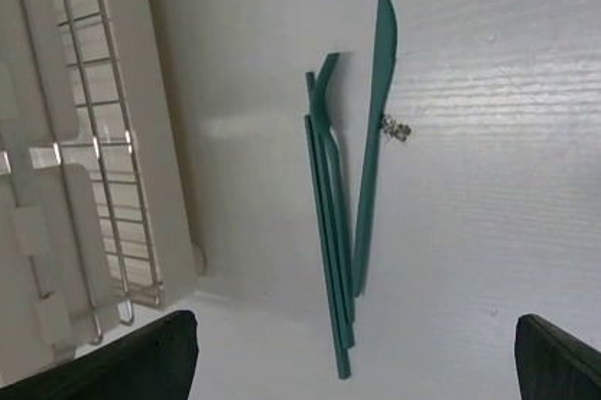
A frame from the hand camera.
(1) Suppose you trimmed away the right half of the picture. Would most of the dish rack at (39, 171) remain?
Solution: yes
(2) If the dish rack at (39, 171) were pushed a little toward the right edge of the frame, would it get farther from the centre?
Solution: no
